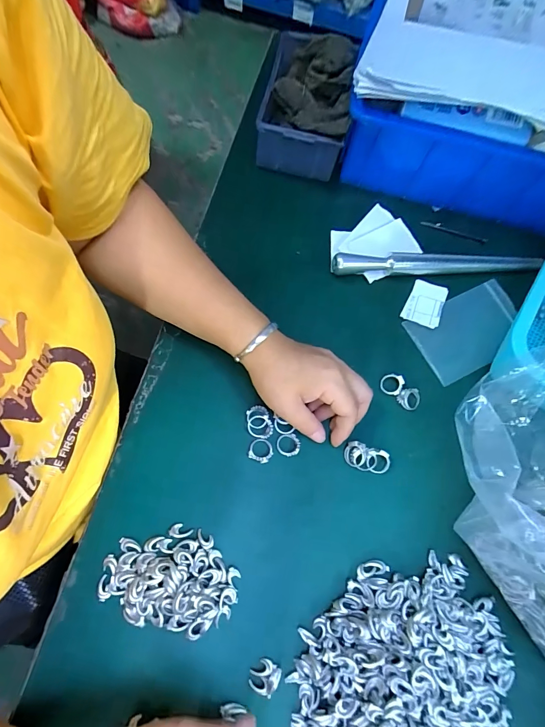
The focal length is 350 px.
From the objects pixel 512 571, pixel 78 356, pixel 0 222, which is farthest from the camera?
pixel 512 571

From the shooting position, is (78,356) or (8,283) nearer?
(8,283)

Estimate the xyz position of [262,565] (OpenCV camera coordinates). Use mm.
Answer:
(-10, 182, 288)

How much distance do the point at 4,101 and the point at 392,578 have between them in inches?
15.88

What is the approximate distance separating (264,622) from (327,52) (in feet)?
1.933

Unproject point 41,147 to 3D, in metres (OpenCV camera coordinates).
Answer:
(-0.116, -0.103, 0.183)

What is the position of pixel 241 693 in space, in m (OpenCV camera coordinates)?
(-0.026, 0.273, 0.250)

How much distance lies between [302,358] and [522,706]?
347mm

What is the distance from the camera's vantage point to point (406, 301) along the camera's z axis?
16.16 inches

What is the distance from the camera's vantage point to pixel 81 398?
0.740ft

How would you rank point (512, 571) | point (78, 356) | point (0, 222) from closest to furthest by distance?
point (0, 222), point (78, 356), point (512, 571)

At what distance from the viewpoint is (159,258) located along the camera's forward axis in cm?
30.3

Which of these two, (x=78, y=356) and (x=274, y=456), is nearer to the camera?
(x=78, y=356)

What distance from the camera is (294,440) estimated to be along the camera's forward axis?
13.31 inches

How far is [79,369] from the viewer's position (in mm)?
220

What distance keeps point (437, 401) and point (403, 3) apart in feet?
1.201

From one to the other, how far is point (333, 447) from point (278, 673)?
196 mm

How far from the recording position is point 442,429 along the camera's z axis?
35.7 cm

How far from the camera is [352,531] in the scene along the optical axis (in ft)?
1.037

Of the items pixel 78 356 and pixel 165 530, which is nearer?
pixel 78 356

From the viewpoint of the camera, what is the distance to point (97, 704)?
234mm

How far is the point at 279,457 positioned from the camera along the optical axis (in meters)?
0.332

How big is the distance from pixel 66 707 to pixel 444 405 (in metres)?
0.428
